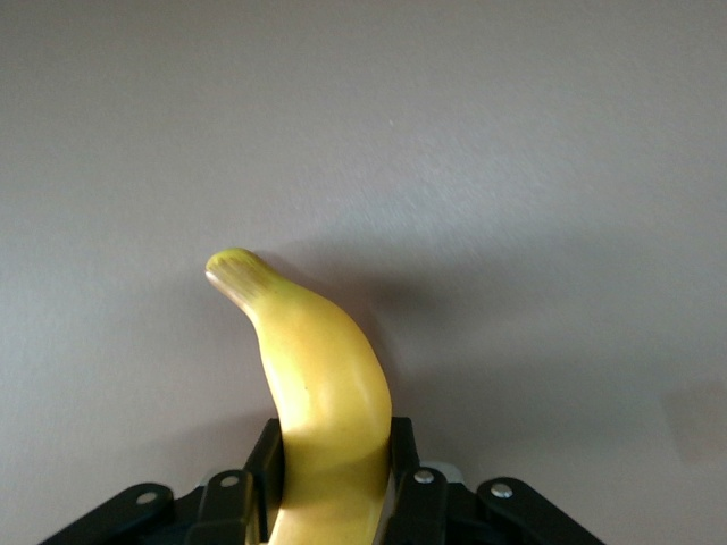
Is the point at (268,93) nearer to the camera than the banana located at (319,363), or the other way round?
the banana located at (319,363)
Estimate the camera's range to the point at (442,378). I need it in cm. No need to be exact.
17cm
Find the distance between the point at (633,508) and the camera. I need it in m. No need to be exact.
0.17m
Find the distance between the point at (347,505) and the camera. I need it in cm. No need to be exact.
14cm
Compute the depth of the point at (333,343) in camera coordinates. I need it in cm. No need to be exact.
14cm
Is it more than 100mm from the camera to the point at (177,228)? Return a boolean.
true
